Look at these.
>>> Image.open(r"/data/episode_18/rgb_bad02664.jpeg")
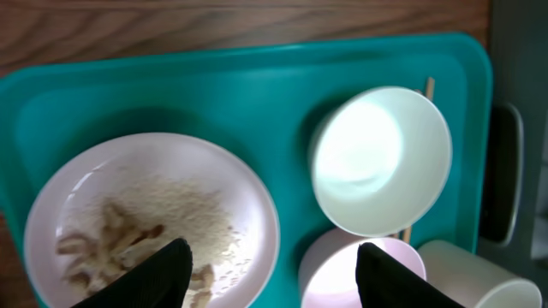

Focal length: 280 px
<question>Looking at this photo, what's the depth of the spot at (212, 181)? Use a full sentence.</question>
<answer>The spot at (212, 181) is at a depth of 227mm.</answer>
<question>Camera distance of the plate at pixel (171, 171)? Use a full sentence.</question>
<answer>The range from the camera to the plate at pixel (171, 171) is 217mm.</answer>
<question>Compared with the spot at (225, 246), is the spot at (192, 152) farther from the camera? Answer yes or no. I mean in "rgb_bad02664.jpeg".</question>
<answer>no</answer>
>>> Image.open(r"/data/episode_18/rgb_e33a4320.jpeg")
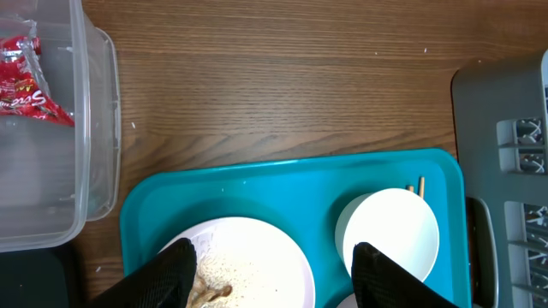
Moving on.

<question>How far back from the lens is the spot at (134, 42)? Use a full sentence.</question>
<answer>In this image, the depth of the spot at (134, 42) is roughly 287mm.</answer>
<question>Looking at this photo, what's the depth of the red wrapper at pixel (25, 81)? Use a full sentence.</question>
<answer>The red wrapper at pixel (25, 81) has a depth from the camera of 226mm.</answer>
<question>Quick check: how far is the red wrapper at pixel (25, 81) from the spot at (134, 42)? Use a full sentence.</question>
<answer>The spot at (134, 42) lies at a distance from the red wrapper at pixel (25, 81) of about 102mm.</answer>
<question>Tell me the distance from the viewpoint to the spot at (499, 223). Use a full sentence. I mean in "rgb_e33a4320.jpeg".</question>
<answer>The range from the camera to the spot at (499, 223) is 339mm.</answer>
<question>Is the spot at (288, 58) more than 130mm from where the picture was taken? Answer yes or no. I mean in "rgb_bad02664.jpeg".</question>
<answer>yes</answer>
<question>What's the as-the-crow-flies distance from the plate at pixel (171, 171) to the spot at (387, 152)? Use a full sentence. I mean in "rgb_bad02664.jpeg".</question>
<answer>Measured in 3D, the distance from the plate at pixel (171, 171) to the spot at (387, 152) is 192mm.</answer>
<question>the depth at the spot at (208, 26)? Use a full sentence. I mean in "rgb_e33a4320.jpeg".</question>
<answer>The distance between the lens and the spot at (208, 26) is 304mm.</answer>
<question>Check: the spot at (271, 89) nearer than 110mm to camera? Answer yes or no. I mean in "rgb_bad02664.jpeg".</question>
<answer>no</answer>
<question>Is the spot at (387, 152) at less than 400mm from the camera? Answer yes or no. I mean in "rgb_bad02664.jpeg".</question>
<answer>yes</answer>
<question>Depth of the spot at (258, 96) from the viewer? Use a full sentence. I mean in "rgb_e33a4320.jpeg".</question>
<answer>The depth of the spot at (258, 96) is 317mm.</answer>
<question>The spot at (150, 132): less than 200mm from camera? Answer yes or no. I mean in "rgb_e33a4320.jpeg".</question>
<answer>no</answer>
